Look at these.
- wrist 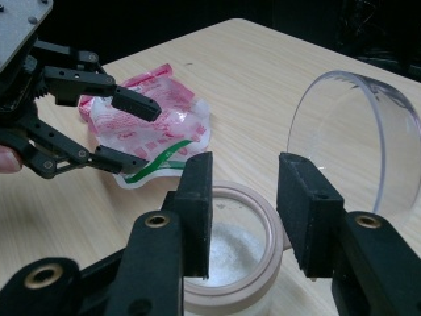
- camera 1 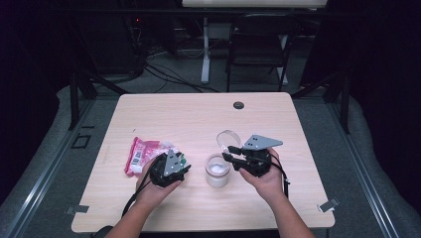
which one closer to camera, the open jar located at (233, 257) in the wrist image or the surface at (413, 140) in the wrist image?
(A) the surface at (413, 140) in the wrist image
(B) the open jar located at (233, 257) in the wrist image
(A) the surface at (413, 140) in the wrist image
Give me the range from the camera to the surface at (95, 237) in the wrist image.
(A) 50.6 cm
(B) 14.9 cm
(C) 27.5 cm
(C) 27.5 cm
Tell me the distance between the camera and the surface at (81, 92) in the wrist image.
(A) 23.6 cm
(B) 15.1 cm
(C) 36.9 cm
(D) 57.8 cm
(A) 23.6 cm
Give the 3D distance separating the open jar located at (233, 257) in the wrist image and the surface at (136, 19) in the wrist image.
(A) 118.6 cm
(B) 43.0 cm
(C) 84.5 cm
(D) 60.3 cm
(A) 118.6 cm
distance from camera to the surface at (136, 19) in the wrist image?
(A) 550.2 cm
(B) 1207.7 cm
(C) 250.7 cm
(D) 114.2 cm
(D) 114.2 cm
